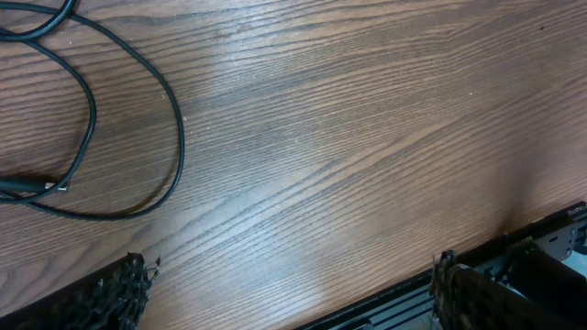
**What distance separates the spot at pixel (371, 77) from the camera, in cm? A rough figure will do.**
~27 cm

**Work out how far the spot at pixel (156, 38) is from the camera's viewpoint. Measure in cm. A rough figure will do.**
~21 cm

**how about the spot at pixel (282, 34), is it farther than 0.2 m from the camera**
Yes

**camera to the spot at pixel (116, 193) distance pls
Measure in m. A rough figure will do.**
~0.24 m

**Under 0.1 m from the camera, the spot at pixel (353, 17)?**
No

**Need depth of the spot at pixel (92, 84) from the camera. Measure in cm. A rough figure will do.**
~21 cm

